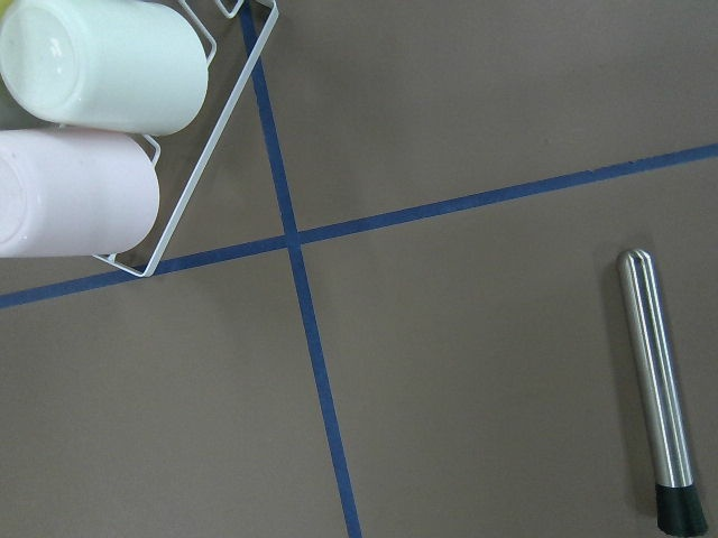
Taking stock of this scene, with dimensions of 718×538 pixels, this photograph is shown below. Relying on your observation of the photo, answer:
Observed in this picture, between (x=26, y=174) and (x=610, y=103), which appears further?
(x=610, y=103)

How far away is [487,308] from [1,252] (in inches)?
12.11

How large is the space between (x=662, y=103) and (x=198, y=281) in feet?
1.25

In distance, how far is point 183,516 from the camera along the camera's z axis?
0.39 meters

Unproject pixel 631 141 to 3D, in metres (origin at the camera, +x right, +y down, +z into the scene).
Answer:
(0.207, -0.100, 0.398)

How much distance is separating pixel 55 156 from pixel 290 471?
26.9cm

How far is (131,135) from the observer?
0.39m

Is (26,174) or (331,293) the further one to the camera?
(331,293)

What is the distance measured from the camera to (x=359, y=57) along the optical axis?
0.40 m

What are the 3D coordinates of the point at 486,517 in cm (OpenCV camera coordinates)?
(9.6, 18.6, 39.5)

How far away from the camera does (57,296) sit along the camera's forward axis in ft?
1.29

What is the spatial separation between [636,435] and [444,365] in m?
0.15

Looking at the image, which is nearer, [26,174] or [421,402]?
[26,174]

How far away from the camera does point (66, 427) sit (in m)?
0.39

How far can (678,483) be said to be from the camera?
14.74 inches

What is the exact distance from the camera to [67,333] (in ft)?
1.29

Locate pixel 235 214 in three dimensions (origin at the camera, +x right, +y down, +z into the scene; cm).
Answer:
(-9.4, -4.4, 39.6)

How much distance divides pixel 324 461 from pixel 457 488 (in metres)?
0.10

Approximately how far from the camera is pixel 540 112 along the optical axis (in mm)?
398

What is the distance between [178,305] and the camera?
0.39m

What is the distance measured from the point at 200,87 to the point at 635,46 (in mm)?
326
